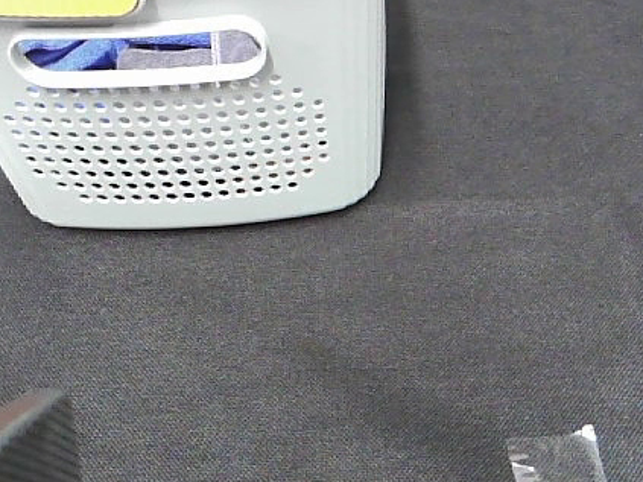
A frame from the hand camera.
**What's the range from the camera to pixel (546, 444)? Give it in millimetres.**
368

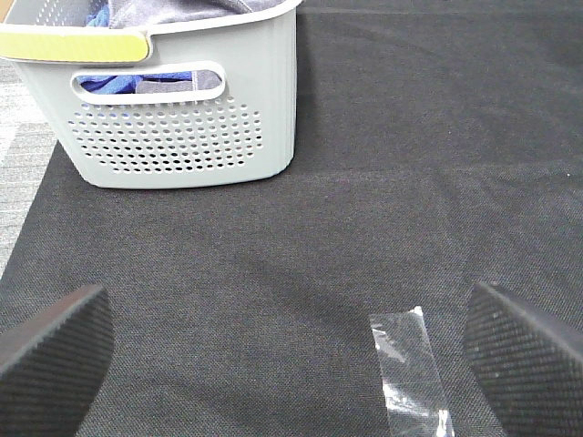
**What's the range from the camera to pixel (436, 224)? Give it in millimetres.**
436

